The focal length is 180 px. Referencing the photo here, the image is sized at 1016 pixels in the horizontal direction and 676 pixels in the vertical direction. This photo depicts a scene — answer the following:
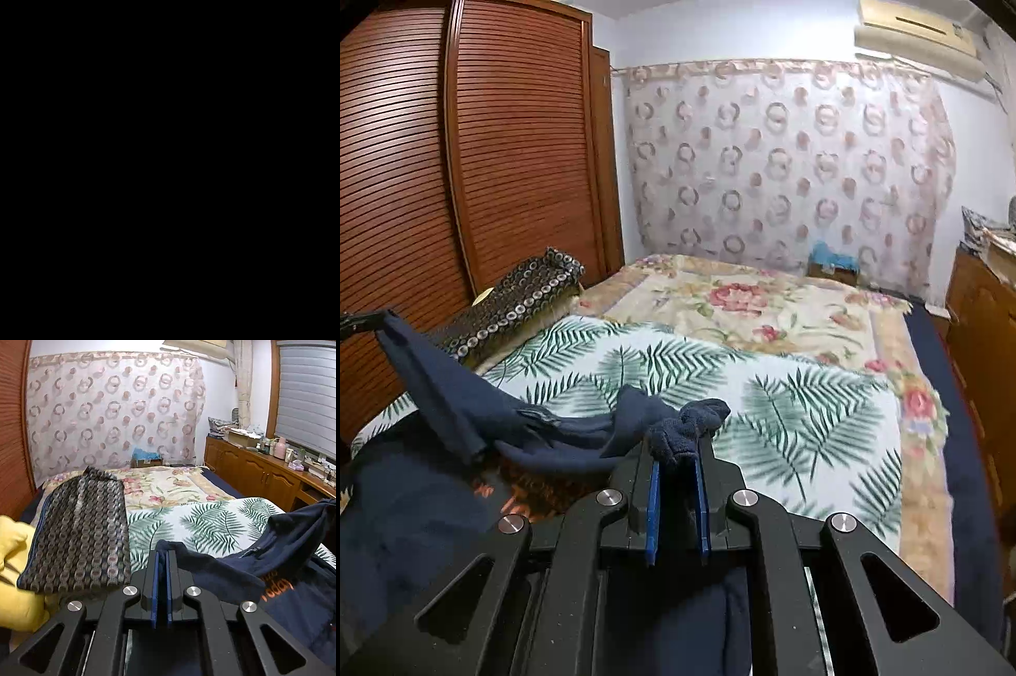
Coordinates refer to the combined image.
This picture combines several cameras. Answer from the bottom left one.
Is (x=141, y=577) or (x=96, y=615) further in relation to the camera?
(x=141, y=577)

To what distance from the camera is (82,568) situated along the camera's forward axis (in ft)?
0.724

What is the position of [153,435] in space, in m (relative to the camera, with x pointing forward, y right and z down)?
(2.090, -0.176, -0.894)

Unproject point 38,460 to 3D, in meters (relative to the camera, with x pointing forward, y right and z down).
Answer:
(1.650, -1.509, -0.577)

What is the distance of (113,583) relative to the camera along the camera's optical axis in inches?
8.48

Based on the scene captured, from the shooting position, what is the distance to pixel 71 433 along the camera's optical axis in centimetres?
169.4

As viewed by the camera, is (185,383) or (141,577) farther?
(185,383)

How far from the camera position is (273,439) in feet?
5.575

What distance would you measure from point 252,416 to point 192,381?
89.3cm

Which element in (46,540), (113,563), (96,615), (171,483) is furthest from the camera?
(171,483)

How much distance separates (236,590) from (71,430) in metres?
2.132

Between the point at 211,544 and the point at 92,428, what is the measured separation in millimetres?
1935

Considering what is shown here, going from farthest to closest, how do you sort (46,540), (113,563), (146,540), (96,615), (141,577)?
1. (146,540)
2. (46,540)
3. (113,563)
4. (141,577)
5. (96,615)

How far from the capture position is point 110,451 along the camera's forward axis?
198.2 centimetres

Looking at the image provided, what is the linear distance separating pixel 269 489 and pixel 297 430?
824mm

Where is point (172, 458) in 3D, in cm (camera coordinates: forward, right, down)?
(229.7, 6.1, -64.8)

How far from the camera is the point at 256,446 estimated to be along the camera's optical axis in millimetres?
1819

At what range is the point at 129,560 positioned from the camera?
25.7 centimetres

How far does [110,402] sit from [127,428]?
0.393m

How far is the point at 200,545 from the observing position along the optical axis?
383mm

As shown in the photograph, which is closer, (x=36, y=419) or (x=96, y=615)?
(x=96, y=615)

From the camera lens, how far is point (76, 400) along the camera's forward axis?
1535 mm

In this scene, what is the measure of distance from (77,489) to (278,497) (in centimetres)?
162.6
